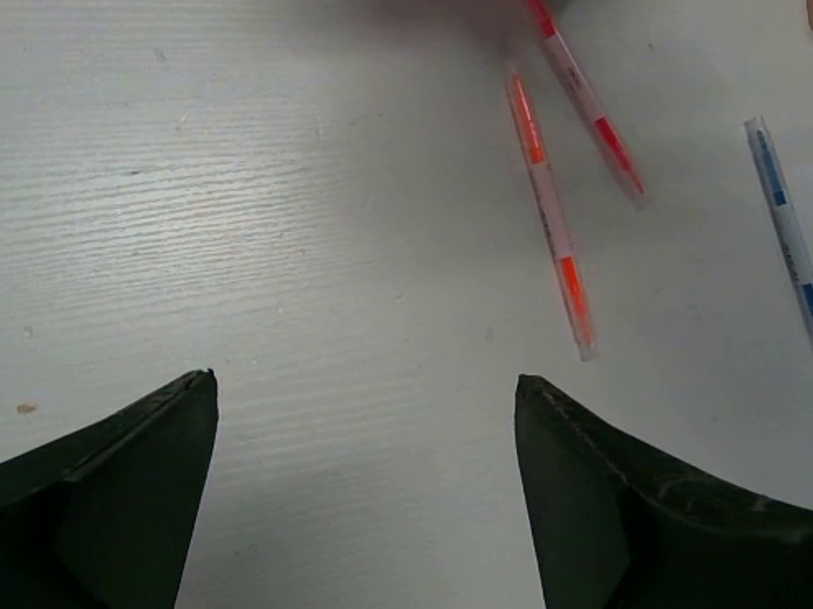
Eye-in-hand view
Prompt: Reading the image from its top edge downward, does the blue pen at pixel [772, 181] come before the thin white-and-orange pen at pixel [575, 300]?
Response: yes

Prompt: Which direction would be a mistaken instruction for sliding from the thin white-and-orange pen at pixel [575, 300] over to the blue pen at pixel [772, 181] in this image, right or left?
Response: left

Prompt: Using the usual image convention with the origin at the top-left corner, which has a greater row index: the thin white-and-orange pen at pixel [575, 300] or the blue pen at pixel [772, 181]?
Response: the thin white-and-orange pen

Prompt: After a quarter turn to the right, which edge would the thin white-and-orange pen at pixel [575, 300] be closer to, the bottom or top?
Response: bottom

